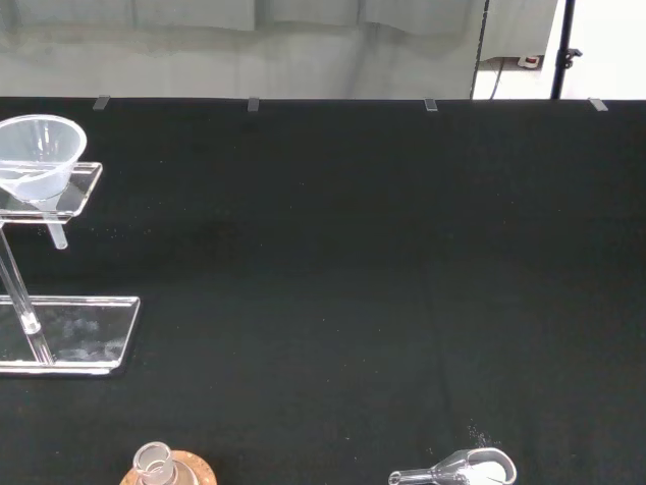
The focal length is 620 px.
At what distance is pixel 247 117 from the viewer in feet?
3.318

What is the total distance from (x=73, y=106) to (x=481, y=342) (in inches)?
29.95

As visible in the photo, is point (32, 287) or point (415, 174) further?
point (415, 174)

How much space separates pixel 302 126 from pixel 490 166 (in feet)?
0.979

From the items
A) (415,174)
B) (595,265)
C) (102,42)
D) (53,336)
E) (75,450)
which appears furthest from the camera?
(102,42)

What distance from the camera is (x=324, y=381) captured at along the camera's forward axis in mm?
612

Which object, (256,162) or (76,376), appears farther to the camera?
(256,162)

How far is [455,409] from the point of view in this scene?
590mm

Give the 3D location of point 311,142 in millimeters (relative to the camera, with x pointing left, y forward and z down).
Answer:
(18, 957, -155)

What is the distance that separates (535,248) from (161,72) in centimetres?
95.6

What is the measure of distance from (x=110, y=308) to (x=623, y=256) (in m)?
0.604

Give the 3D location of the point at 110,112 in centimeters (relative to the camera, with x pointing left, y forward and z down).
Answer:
(34.4, 101.7, -21.1)

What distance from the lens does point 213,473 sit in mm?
520

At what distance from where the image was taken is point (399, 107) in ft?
3.427

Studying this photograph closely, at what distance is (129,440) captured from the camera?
0.562m

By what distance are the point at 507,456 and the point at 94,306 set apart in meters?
0.448

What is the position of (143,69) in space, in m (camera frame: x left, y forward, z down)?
(0.396, 1.384, -0.382)

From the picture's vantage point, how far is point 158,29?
131.3 cm

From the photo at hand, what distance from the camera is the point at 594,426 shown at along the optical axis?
579 millimetres

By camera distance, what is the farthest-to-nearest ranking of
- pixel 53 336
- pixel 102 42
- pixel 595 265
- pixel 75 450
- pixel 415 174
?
pixel 102 42 > pixel 415 174 > pixel 595 265 > pixel 53 336 > pixel 75 450

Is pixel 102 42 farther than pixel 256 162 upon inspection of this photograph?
Yes

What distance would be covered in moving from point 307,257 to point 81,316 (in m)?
0.261

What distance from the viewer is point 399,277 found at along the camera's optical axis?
72.8 centimetres
